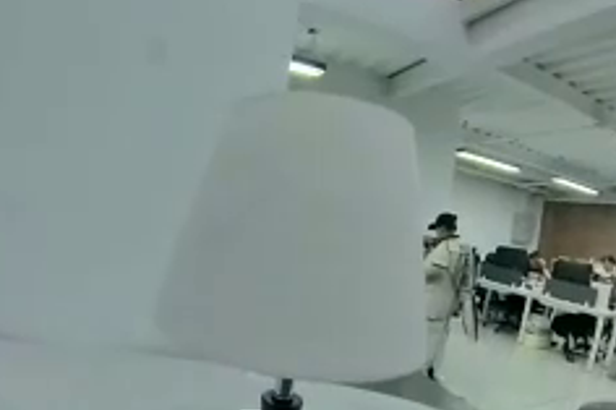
Q1. Does the shade at (288,241) have a width larger than 0.3 m? Return a boolean.
A1. false

Q2. If I'm looking through this camera, how far away is the shade at (288,241), in m?
A2. about 0.236 m

